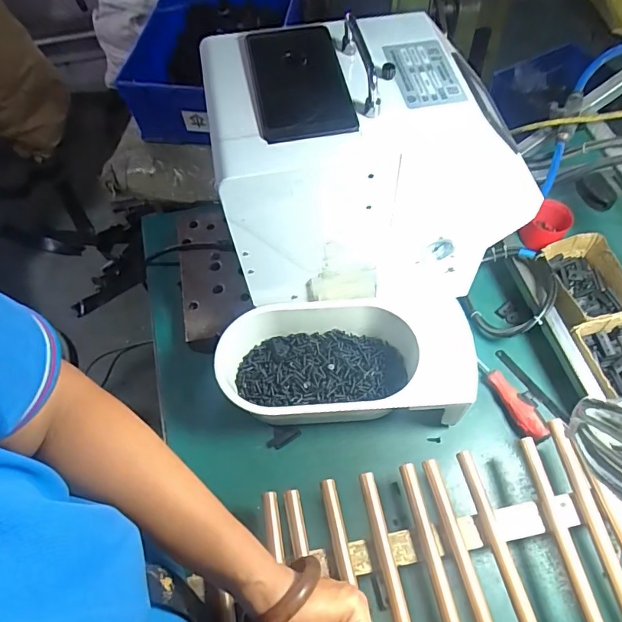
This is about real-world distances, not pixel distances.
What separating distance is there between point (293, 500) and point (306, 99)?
1.481 feet

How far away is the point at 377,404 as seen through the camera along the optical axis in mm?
497

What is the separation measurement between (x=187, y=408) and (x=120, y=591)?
0.358 meters

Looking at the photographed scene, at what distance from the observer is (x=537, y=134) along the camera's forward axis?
26.45 inches

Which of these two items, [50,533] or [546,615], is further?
[546,615]

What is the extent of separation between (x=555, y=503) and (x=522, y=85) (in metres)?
1.814

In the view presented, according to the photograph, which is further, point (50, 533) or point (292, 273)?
point (292, 273)

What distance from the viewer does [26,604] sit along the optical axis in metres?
0.210

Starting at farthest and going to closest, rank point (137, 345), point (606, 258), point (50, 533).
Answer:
point (137, 345)
point (606, 258)
point (50, 533)

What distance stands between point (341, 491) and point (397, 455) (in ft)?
0.273

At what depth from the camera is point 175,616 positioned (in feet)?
1.133

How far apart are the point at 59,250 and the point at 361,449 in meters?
1.893

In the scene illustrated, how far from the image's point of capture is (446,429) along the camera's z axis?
0.564 m

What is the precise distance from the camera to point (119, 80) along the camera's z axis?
115.2 centimetres

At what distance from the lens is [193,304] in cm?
67.8

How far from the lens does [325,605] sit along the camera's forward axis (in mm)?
335

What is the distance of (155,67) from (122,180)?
11.13 inches

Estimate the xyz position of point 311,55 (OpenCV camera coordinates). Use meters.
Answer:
(0.003, -0.259, 0.500)

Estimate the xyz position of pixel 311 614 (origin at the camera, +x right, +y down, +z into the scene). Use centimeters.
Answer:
(0.0, 23.4, 32.9)

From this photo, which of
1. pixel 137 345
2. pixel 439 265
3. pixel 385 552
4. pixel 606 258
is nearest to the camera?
pixel 385 552

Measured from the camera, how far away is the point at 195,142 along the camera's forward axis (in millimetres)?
1253

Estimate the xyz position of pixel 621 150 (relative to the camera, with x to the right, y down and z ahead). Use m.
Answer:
(0.407, -0.208, 0.591)

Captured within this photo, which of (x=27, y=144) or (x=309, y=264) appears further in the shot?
(x=27, y=144)
